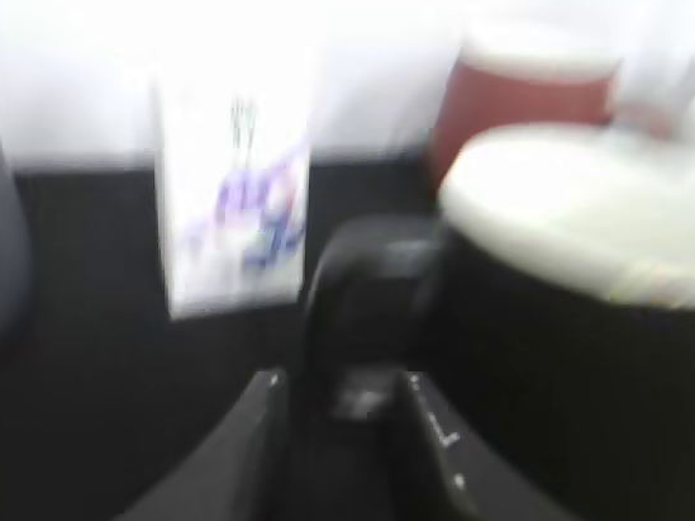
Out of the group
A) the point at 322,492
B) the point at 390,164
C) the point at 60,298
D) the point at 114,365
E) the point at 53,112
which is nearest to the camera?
the point at 322,492

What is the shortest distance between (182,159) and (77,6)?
152mm

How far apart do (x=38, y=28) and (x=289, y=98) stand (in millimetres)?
171

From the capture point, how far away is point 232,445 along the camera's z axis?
0.085m

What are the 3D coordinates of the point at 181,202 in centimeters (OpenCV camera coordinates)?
(-5.9, -2.1, 21.8)

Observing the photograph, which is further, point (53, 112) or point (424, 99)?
point (424, 99)

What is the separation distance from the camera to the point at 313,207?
1.062 ft

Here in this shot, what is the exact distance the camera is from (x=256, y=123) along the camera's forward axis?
212mm

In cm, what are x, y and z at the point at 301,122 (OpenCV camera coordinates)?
(-1.6, -4.9, 22.0)

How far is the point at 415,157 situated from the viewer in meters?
0.397

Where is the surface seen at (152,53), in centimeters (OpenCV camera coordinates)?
(-10.3, -10.9, 32.7)

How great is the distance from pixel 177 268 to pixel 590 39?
12.64 inches

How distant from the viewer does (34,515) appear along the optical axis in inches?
6.23

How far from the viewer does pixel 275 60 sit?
20.8 cm

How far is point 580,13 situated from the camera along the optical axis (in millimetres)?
399

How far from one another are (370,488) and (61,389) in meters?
0.101

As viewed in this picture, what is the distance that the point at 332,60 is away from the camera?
360 mm

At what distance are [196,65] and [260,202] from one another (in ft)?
0.174

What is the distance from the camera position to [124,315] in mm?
231

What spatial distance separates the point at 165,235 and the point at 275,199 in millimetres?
43

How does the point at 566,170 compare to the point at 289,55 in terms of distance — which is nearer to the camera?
the point at 566,170

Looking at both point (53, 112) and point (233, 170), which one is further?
point (53, 112)

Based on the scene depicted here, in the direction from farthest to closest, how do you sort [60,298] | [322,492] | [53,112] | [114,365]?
[53,112], [60,298], [114,365], [322,492]
